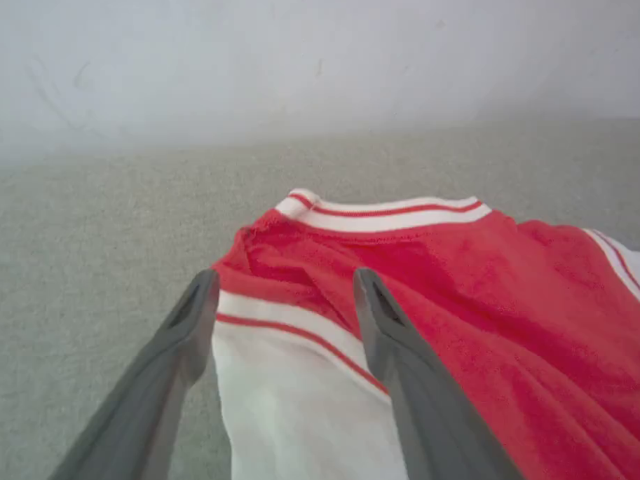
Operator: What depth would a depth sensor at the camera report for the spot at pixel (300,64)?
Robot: around 0.351 m
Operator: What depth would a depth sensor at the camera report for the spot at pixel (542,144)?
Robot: around 0.336 m
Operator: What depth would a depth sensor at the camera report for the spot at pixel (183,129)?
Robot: around 0.368 m
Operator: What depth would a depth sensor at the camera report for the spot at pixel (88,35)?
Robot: around 0.266 m
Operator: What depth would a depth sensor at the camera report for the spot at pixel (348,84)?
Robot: around 0.389 m
